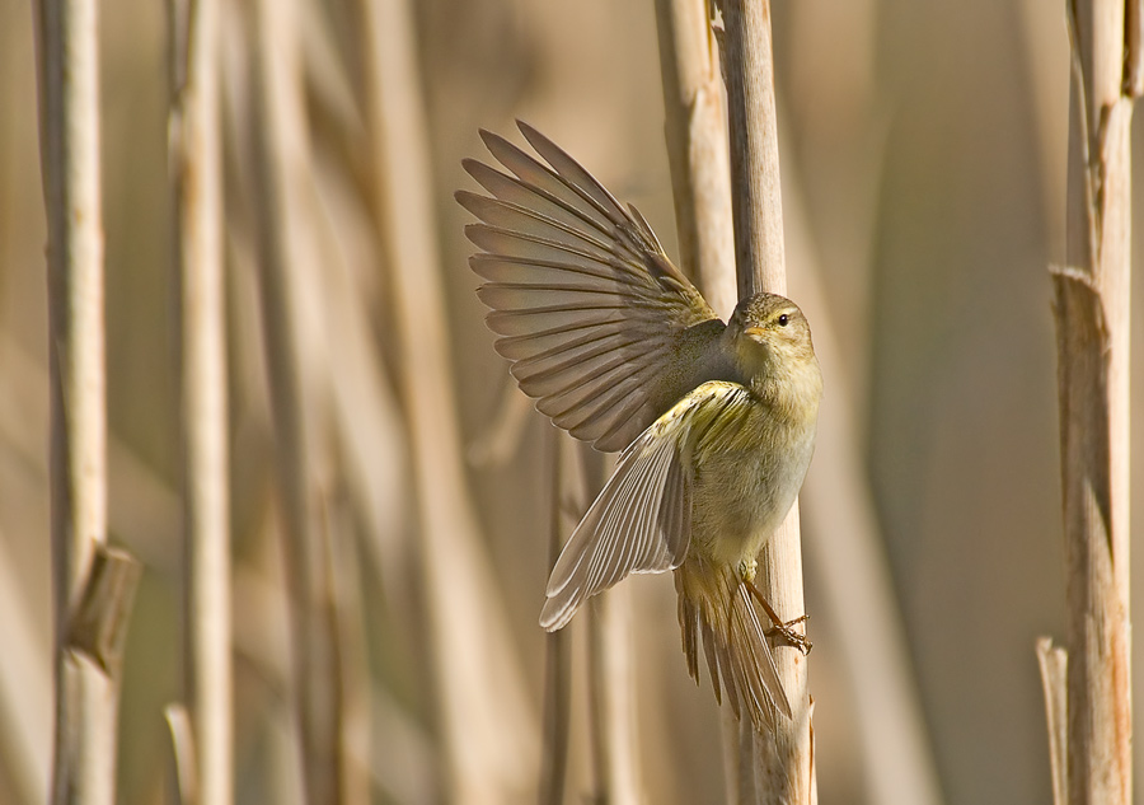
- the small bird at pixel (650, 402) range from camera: 42.4 cm
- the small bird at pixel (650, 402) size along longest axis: 15.3 cm
